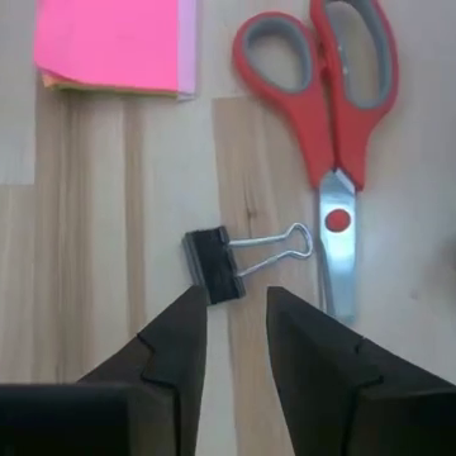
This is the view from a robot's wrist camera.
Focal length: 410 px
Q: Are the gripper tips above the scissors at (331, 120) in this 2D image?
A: No.
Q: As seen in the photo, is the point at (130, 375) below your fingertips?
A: Yes.
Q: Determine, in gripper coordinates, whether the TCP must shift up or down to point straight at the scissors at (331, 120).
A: Move up.
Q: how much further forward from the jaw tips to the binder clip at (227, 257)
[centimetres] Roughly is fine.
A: Approximately 7 cm.
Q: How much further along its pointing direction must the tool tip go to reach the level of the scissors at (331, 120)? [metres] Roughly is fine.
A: Looks like 0.11 m.
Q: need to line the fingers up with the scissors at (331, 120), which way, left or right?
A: Looks like right.
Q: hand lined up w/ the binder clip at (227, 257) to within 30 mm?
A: Yes
